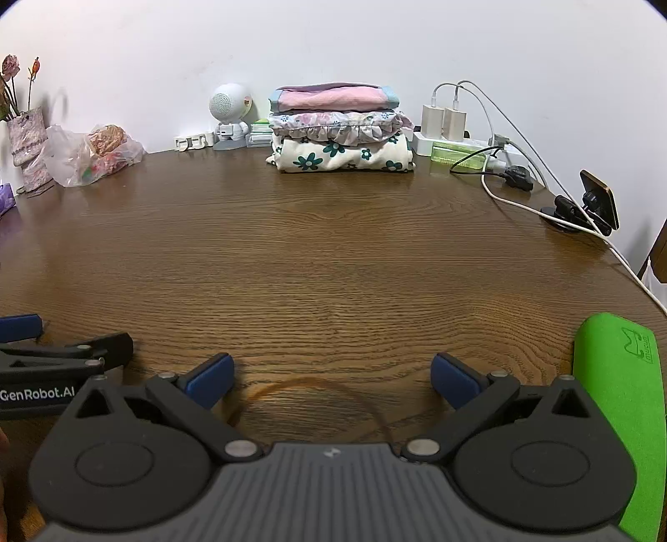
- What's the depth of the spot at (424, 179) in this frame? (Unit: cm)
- Approx. 38.8 cm.
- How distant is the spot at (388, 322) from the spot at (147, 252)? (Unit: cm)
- Approx. 22.3 cm.
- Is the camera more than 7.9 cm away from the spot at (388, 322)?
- Yes.
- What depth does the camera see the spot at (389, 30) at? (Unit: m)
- Approx. 0.432 m.
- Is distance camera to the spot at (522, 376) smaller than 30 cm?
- Yes.
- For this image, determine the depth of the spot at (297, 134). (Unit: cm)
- Approx. 35.6 cm.
